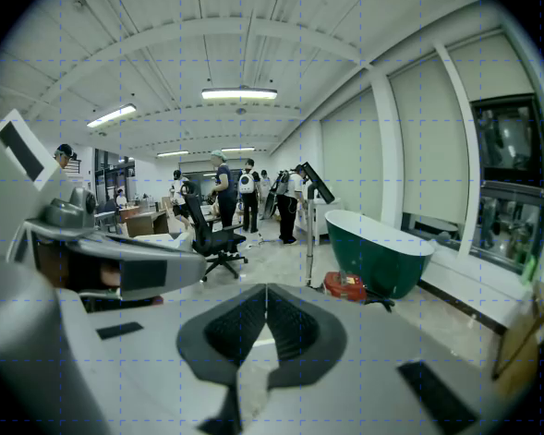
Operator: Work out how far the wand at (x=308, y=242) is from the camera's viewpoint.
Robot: 0.78 meters
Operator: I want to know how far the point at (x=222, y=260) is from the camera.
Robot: 1.67 meters
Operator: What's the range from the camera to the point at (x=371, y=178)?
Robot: 1.81 meters
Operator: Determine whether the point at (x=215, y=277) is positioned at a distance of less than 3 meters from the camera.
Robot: yes
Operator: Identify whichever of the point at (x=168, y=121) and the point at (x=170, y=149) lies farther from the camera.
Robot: the point at (x=170, y=149)
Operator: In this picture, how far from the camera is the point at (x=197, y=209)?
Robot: 1.49 meters
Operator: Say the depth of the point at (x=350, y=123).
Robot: 1.98 meters
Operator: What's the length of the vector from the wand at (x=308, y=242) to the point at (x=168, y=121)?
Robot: 4.07 meters
